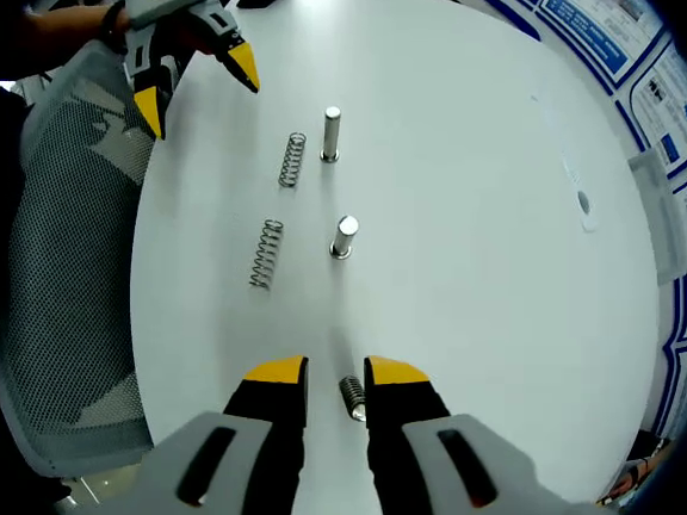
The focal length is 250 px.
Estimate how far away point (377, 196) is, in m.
0.22
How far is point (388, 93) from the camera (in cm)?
25.7
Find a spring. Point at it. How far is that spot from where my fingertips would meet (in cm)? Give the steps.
Where the fingertips would meet: at (345, 355), depth ≈ 12.5 cm
Spring: at (262, 272), depth ≈ 19.1 cm
Ahead = object depth − fingertip depth = 19.1 − 12.5 = 6.6 cm
Right of the fingertips ≈ -6.3 cm
Down from the fingertips ≈ -3.6 cm
Straight-line distance = √(ahead² + right² + down²) = √(6.6² + (-6.3)² + (-3.6)²) = 9.8 cm
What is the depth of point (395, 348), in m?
0.18
